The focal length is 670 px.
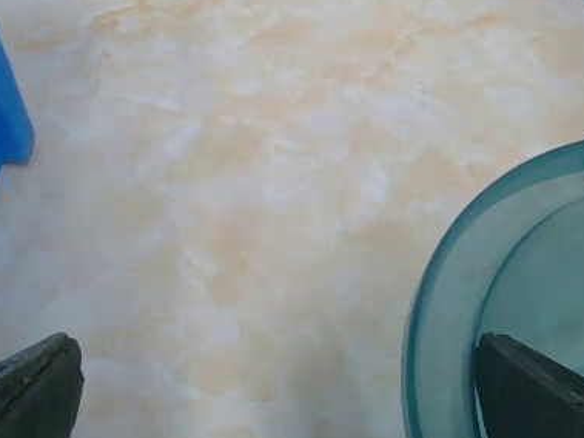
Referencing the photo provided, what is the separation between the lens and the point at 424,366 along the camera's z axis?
0.141 m

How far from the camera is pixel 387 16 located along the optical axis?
33.1 cm

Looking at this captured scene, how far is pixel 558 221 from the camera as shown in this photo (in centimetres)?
17.2

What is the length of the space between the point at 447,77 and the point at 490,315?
177mm

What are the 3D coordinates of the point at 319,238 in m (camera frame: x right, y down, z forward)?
(0.011, 0.008, 0.257)

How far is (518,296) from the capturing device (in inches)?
7.00

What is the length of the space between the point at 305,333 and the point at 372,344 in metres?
0.024

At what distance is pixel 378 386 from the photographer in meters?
0.224

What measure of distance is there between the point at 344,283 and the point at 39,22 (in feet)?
0.633

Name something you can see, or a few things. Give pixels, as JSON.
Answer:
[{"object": "see-through green tray", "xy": [439, 329]}]

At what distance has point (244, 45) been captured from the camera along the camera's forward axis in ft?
1.034

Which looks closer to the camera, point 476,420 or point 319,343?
point 476,420

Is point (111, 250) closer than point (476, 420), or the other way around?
point (476, 420)

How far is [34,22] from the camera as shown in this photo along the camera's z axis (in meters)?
0.317

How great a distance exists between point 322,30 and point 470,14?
76 millimetres

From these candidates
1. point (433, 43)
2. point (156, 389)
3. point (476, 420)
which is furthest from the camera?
point (433, 43)

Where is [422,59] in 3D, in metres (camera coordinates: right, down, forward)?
(0.061, -0.074, 0.316)

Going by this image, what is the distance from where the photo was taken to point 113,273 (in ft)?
0.801
